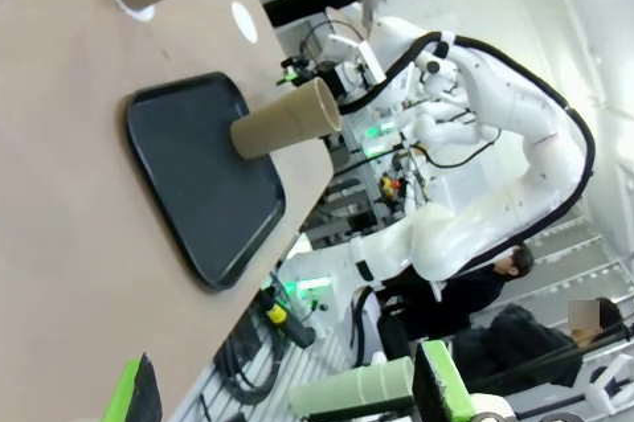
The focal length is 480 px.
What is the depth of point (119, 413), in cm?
10.8
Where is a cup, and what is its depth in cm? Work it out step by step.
Pixel: (305, 113)
Edge pixels: (232, 142), (334, 102)
Size in the image = √((334 - 232)² + (142 - 102)²) = 110 px
True size ≈ 17.0 cm
Depth = focal length · true size / size in the image = 480 · 17.0 / 110 = 74.2 cm
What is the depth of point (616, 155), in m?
3.511
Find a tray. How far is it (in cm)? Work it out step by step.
Pixel: (223, 201)
Edge pixels: (169, 85), (249, 259)
Size in the image = √((249 - 169)² + (259 - 85)²) = 192 px
True size ≈ 26.0 cm
Depth = focal length · true size / size in the image = 480 · 26.0 / 192 = 65.0 cm
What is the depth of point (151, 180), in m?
0.523
